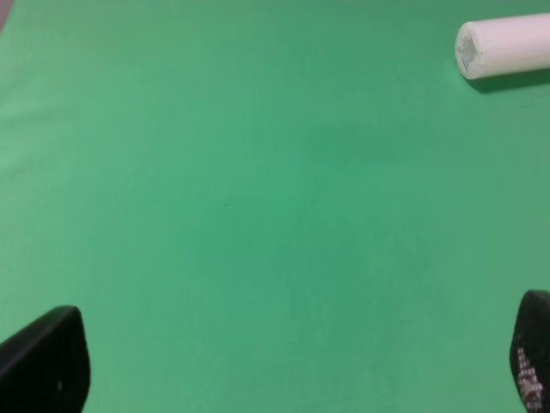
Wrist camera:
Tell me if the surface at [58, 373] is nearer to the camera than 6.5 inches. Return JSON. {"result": true}
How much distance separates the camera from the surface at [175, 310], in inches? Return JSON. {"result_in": 14.1}
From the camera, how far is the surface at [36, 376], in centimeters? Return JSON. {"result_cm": 9.1}
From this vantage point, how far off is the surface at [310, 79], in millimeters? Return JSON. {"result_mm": 478}
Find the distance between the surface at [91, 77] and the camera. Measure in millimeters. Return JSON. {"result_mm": 465}
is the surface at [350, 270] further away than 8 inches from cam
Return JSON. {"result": true}
